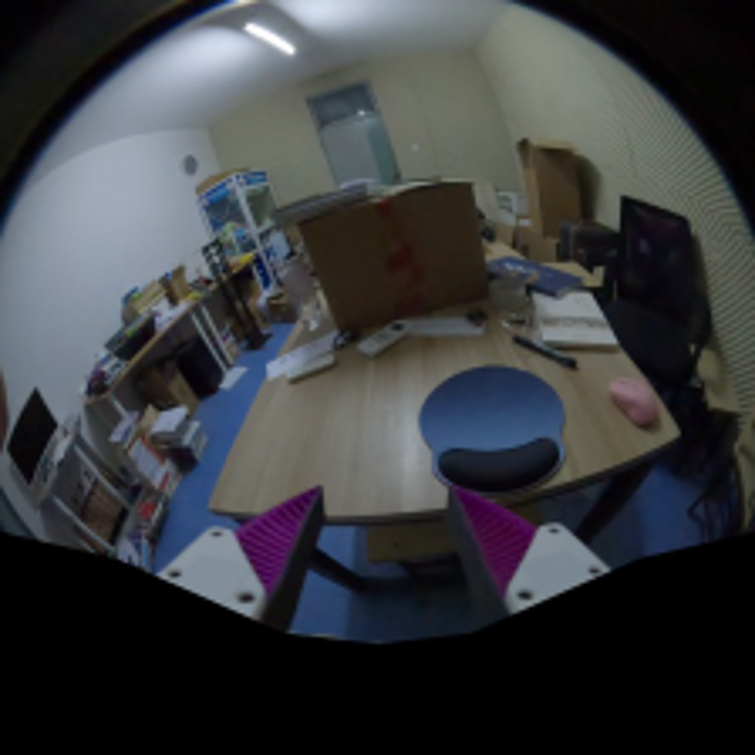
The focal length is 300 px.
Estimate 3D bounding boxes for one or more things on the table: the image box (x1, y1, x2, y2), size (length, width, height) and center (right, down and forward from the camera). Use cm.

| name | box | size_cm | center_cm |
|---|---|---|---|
| blue mouse pad | [418, 367, 566, 492] | [23.5, 22.2, 3.0] | [16.6, 6.0, 40.6] |

